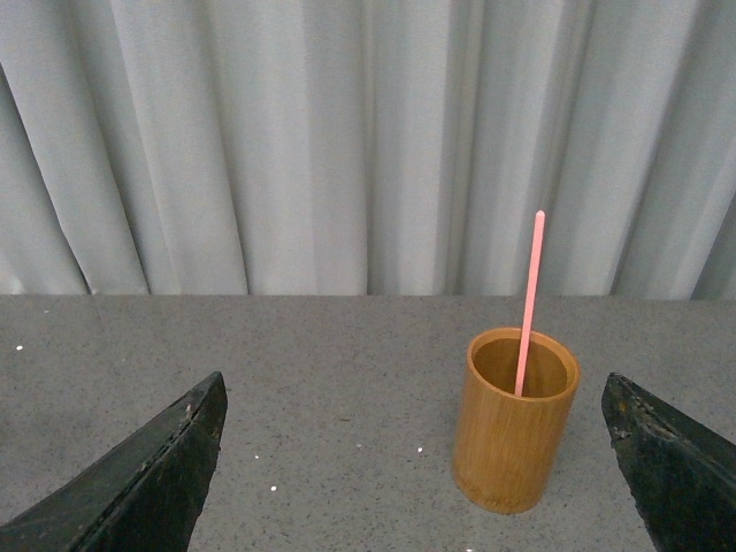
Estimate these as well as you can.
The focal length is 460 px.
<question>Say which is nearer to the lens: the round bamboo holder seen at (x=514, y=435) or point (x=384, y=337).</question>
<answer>round bamboo holder seen at (x=514, y=435)</answer>
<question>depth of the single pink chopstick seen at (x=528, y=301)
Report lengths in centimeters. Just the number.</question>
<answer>36.2</answer>
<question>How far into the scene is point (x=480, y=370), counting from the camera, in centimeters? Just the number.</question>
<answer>36.8</answer>
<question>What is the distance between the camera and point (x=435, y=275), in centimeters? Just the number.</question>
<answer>64.6</answer>
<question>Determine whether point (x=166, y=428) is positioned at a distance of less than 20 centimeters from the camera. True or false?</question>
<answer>true</answer>
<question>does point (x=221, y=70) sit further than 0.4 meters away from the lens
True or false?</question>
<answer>true</answer>
